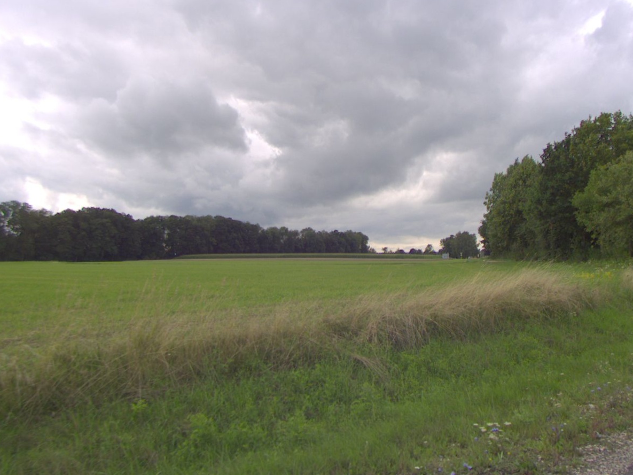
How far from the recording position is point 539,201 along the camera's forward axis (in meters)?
42.5

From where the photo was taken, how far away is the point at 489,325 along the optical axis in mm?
9169

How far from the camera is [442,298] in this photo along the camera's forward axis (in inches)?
357

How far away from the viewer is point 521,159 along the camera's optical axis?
215 ft

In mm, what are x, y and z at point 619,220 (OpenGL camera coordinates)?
(17751, 918, -31226)

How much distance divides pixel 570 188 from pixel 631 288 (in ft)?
96.7

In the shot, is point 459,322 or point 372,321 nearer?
point 372,321

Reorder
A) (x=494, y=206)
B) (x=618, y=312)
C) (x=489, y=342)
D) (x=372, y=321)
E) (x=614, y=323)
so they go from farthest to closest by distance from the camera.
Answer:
(x=494, y=206)
(x=618, y=312)
(x=614, y=323)
(x=489, y=342)
(x=372, y=321)

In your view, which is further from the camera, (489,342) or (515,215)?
(515,215)

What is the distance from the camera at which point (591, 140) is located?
3742 centimetres

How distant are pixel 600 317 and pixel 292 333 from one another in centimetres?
751

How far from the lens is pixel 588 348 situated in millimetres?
9283

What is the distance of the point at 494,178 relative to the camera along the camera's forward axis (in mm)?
71305

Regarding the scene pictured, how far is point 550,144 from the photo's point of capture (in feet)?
136

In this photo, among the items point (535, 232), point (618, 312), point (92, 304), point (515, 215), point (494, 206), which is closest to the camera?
point (618, 312)

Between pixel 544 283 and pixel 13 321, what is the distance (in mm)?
10977

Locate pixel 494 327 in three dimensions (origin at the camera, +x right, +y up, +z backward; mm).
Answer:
(3117, -1509, -9234)

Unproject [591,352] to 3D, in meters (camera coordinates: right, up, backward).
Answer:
(4.42, -1.79, -8.52)

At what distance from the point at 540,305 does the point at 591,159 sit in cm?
3338

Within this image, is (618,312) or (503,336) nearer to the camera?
(503,336)

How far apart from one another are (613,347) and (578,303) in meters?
2.23

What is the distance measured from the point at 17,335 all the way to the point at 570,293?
10.5 meters

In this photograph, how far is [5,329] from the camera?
8930mm
